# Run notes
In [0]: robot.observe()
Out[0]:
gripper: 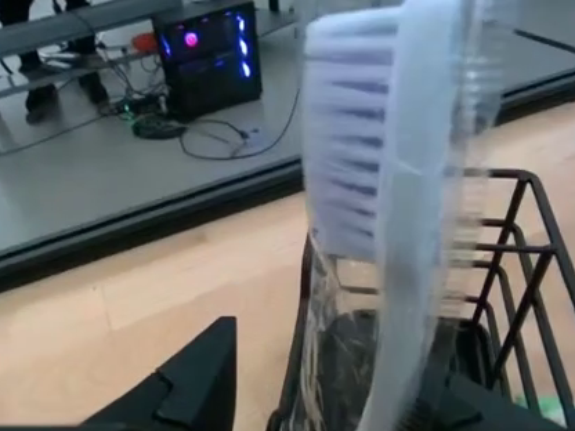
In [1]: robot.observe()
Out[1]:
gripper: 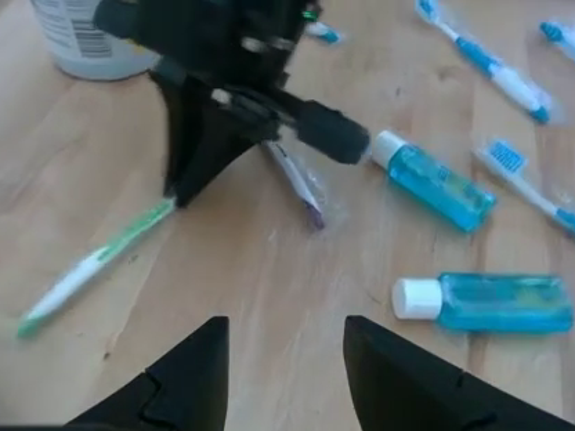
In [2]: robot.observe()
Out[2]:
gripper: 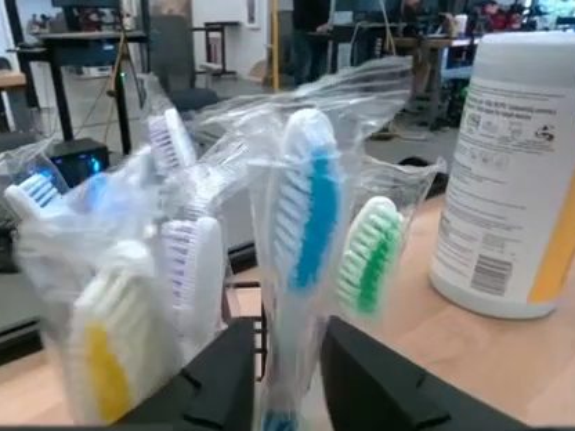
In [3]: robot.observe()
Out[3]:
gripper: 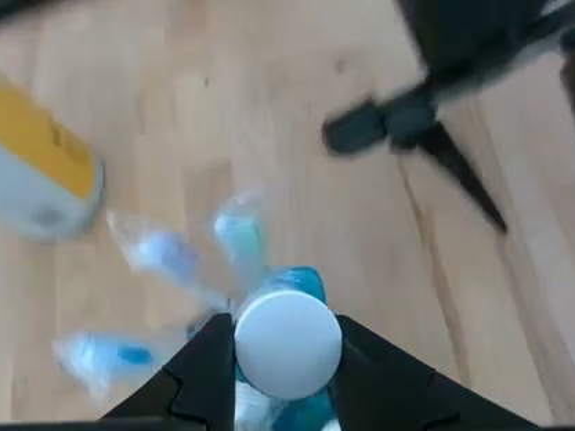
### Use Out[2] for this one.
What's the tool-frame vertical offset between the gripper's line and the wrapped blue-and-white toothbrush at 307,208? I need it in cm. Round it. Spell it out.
three centimetres up

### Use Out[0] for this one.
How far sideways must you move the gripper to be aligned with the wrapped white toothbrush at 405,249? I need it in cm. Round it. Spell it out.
one centimetre right

